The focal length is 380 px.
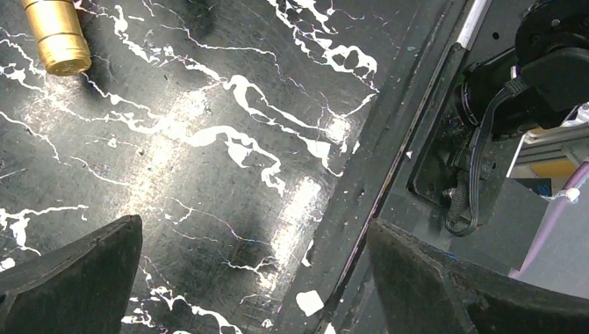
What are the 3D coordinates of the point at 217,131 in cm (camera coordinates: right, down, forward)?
(-5.8, -2.6, 28.0)

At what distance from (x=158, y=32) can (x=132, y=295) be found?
0.194 meters

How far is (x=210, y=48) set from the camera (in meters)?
0.286

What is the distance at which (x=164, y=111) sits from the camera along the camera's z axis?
0.897ft

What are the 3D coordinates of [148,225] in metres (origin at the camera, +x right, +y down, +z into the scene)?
(-0.104, 0.042, 0.262)

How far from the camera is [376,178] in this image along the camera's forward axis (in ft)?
1.047

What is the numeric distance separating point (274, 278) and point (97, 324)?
0.182 m

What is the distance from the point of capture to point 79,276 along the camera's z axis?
93 millimetres

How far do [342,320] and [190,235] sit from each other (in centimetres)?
13.2

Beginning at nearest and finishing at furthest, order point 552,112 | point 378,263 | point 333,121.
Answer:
point 378,263, point 552,112, point 333,121

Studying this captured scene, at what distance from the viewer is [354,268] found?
29.7 centimetres

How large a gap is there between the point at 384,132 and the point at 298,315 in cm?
16.4

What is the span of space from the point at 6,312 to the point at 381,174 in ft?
0.935

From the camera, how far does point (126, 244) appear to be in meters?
0.129

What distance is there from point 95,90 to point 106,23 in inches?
2.04

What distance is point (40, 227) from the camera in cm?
24.5

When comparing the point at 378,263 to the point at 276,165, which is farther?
the point at 276,165

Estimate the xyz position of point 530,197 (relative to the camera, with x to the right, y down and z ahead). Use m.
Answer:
(0.194, 0.025, 0.328)

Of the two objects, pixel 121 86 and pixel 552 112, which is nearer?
pixel 552 112

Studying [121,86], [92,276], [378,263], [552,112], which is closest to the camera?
[92,276]

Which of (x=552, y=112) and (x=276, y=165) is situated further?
(x=276, y=165)

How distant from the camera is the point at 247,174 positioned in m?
0.282

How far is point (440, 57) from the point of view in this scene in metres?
0.345
